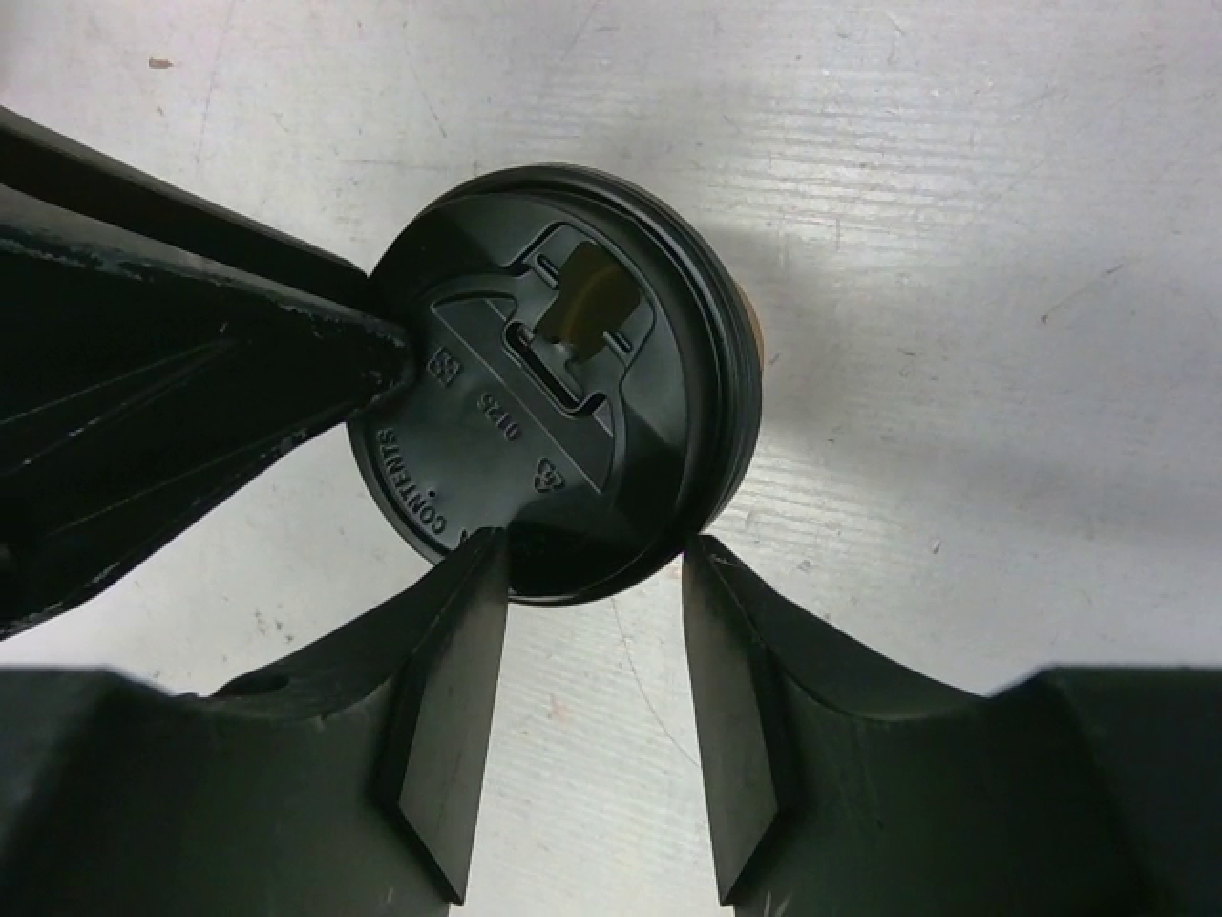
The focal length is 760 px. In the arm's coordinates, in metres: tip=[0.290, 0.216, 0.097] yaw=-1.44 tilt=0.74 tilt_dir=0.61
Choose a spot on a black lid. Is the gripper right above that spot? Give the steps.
Black lid: at (579, 415)
Where the gripper would land: (592, 550)
Offset right in the picture ≈ -0.001 m
Offset up in the picture ≈ 0.027 m
Picture right, in the arm's axes = (cos(yaw), sin(yaw)) = (cos(-1.44), sin(-1.44)) = (0.130, -0.991)
Picture up, in the arm's axes = (-sin(yaw), cos(yaw)) = (0.991, 0.130)
Move = offset right × picture right + offset up × picture up = -0.001 × (0.130, -0.991) + 0.027 × (0.991, 0.130) = (0.027, 0.005) m
Target = tip + move = (0.290, 0.216) + (0.027, 0.005) = (0.317, 0.221) m
Distance to move = √(0.027² + 0.005²) = 0.027 m
Lined up (within 0.02 m)? 0.027 ≥ 0.02, so no
